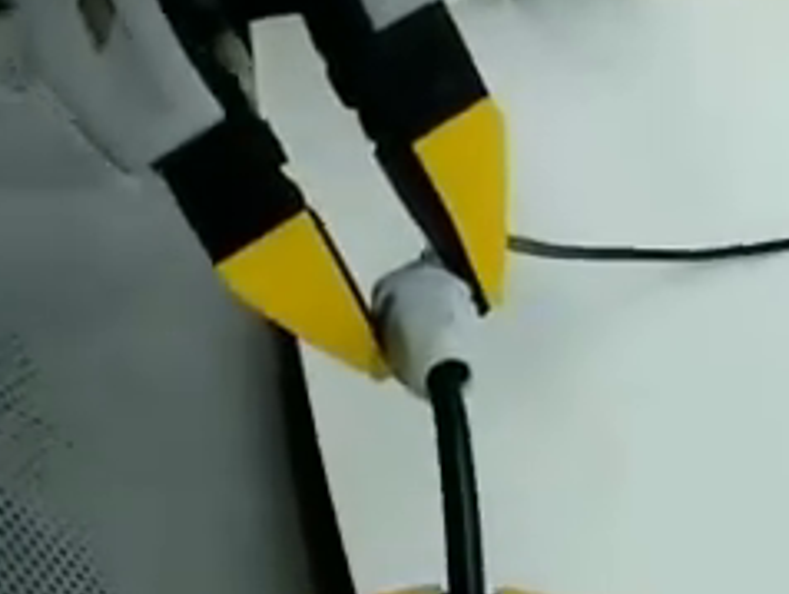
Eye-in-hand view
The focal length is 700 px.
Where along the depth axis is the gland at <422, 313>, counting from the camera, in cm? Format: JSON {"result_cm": 14.0}
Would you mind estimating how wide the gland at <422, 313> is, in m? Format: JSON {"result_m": 0.020}
